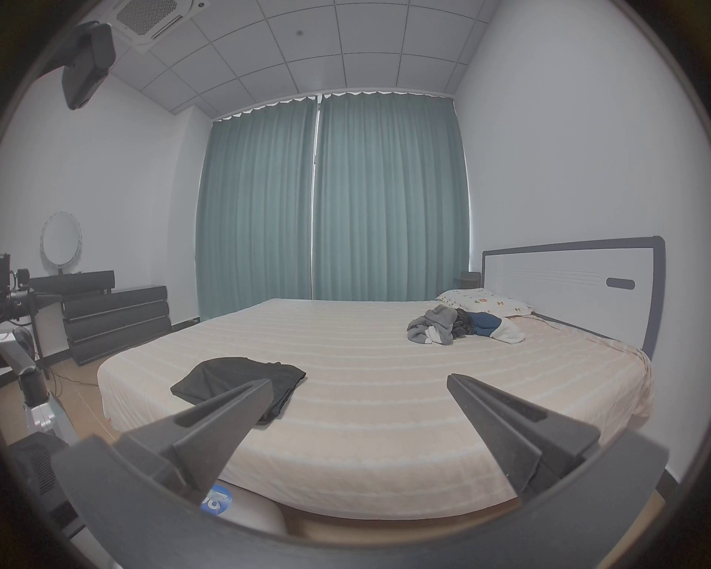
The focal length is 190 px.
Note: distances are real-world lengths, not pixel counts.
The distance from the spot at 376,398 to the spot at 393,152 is 2.21 m.
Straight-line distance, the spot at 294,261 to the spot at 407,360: 1.69 m.
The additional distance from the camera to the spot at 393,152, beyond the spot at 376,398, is 1.40 m.
